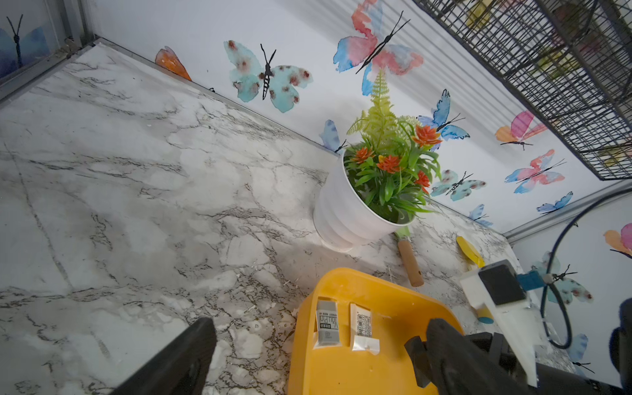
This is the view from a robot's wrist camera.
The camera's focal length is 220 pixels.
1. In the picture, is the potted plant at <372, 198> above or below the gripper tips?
Above
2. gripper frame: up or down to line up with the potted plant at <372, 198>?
Down
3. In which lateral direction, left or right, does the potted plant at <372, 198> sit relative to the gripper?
Right
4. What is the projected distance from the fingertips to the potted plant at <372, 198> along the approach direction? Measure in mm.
About 187 millimetres
